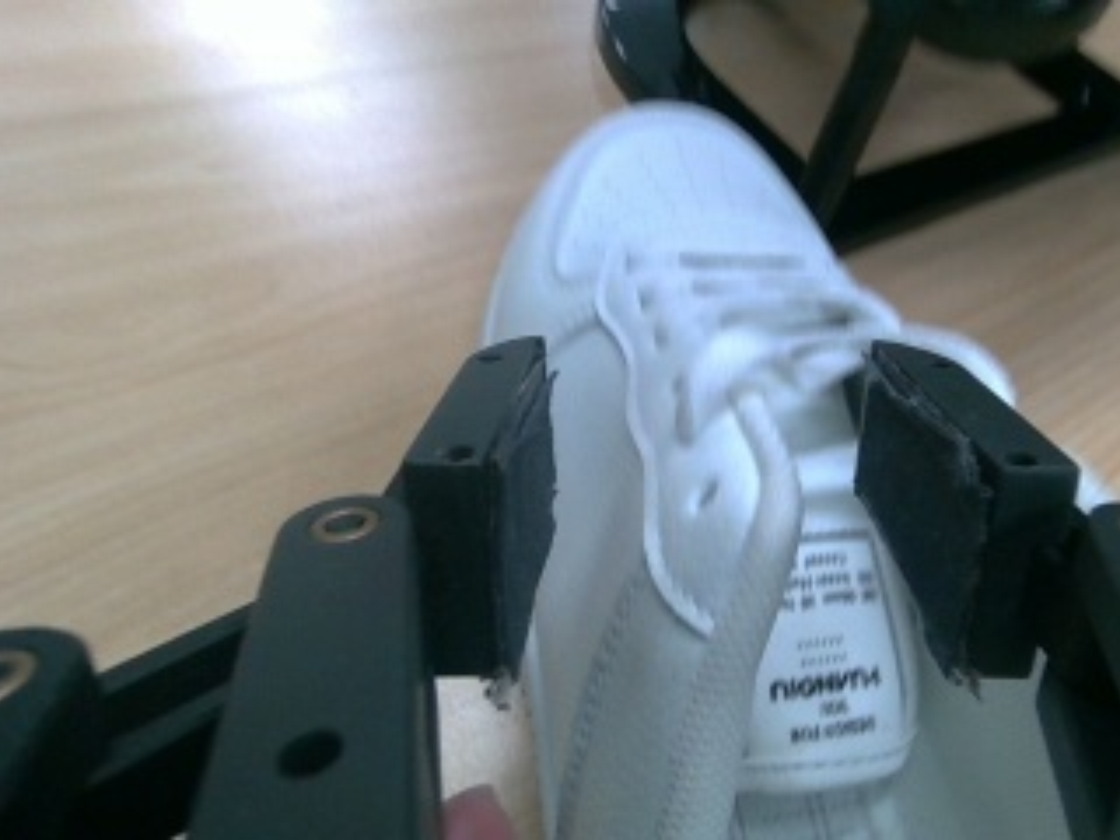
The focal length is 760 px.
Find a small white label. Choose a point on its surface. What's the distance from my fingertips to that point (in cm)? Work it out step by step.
Where the fingertips would meet: at (725, 433), depth ≈ 11.2 cm
Small white label: at (831, 708), depth ≈ 11.6 cm
Forward = object depth − fingertip depth = 11.6 − 11.2 = 0.4 cm
Right of the fingertips ≈ 1.7 cm
Down from the fingertips ≈ 4.2 cm
Total distance = √(forward² + right² + down²) = √(0.4² + 1.7² + 4.2²) = 4.5 cm
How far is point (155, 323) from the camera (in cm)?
21.5
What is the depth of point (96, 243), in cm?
22.7
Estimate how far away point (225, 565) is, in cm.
18.2
